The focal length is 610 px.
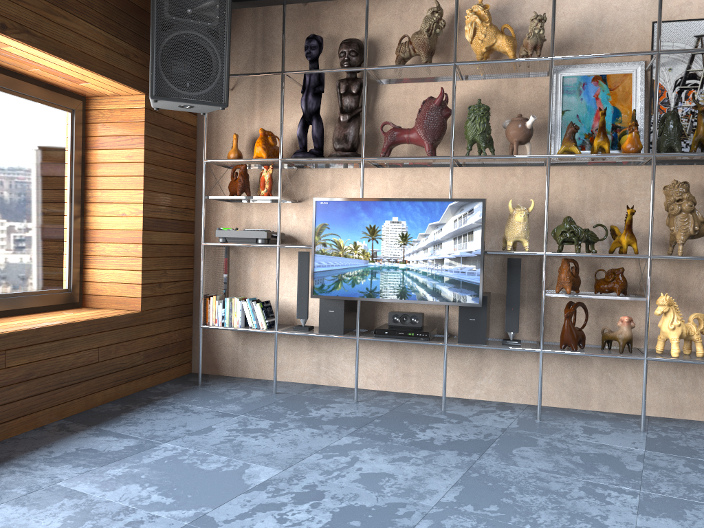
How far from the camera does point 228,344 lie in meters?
4.57

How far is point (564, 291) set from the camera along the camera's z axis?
379 centimetres

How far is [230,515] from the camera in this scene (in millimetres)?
2233

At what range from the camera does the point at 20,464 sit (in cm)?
267

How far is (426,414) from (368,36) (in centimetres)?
238

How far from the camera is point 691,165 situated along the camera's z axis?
370 centimetres

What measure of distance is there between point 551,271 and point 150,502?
274cm

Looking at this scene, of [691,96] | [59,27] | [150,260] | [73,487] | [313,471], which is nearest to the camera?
[73,487]

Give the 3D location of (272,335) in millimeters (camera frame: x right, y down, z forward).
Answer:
(-582, 531, 4470)

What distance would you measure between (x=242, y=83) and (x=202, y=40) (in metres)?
0.94

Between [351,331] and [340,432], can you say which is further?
[351,331]

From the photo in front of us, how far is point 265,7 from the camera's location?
4.44 metres

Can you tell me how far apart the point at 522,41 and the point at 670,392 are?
240 centimetres

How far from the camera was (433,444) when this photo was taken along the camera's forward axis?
3109mm

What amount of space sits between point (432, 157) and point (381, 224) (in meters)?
0.52

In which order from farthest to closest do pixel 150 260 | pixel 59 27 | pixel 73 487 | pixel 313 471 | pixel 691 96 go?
pixel 150 260, pixel 691 96, pixel 59 27, pixel 313 471, pixel 73 487

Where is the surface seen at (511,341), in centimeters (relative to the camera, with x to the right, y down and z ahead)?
(97, 48, 373)

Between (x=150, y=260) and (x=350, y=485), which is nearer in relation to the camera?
(x=350, y=485)

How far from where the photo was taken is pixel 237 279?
454 cm

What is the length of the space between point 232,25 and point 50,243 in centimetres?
204

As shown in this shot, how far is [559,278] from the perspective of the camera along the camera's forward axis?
3.62 metres

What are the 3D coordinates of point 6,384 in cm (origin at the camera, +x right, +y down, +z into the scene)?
(-169, 60, 299)

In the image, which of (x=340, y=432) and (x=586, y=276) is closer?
(x=340, y=432)
